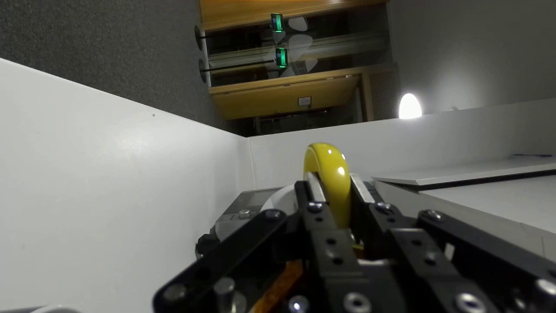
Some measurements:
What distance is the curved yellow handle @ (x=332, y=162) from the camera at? roughly 0.16 m
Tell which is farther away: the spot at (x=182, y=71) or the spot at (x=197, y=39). the spot at (x=197, y=39)
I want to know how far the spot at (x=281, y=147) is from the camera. roughly 1.59 m
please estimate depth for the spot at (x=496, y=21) roughly 2.17 m
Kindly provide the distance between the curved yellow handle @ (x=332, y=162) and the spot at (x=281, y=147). roughly 1.43 m
